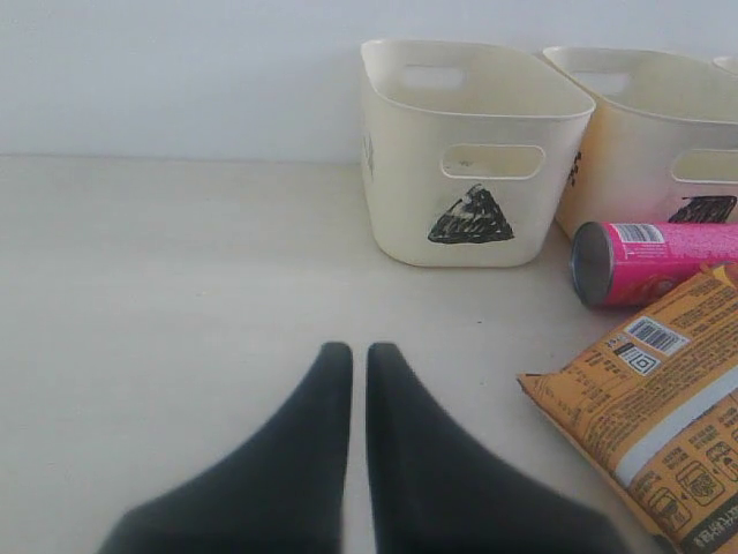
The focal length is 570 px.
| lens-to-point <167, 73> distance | 609 mm |
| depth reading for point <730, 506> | 235 mm |
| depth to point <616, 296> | 435 mm |
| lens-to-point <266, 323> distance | 422 mm |
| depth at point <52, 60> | 591 mm |
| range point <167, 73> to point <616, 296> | 491 mm |
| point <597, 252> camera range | 450 mm |
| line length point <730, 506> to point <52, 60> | 664 mm |
